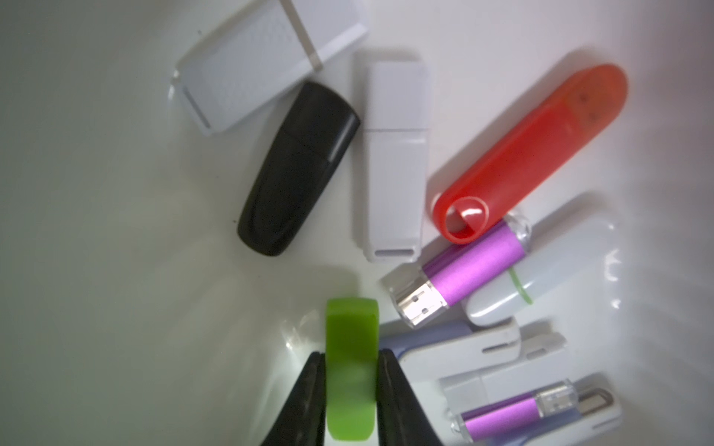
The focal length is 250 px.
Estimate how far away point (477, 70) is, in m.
0.072
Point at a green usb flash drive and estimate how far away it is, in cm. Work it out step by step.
Position in the image: (350, 385)
Endpoints: (325, 369), (377, 369)
Size in the image = 377 - 325 = 52 px
Physical size ≈ 1.8 cm
Depth = focal length · physical size / size in the image = 250 · 1.8 / 52 = 8.7 cm
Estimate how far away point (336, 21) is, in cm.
6.5
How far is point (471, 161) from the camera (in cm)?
8.1
